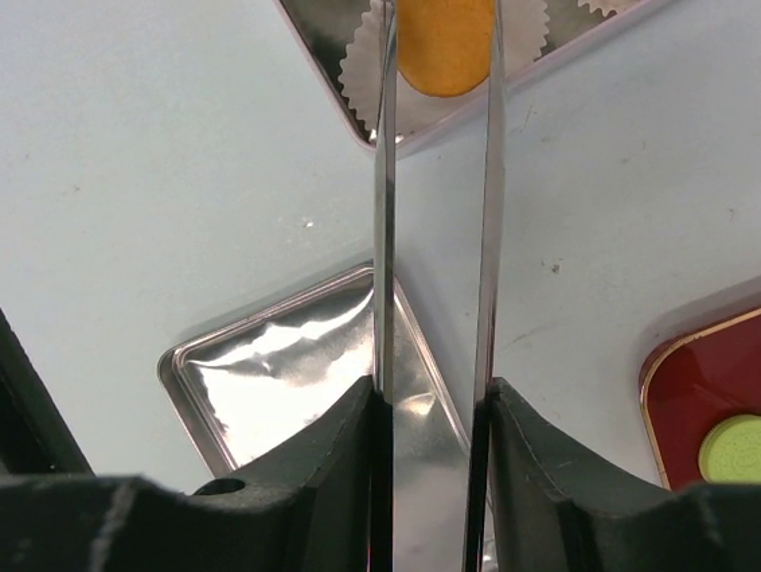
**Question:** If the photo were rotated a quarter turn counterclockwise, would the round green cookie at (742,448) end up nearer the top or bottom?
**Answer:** top

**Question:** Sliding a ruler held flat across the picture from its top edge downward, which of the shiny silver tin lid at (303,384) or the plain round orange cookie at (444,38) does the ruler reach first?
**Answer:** the plain round orange cookie

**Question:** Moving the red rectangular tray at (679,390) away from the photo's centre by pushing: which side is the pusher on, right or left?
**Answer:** left

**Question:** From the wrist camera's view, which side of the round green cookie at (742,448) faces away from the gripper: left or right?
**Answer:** right

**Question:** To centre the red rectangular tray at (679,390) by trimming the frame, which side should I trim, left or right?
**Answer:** left

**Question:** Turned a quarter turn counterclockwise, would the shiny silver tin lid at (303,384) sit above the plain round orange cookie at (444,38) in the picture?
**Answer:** no

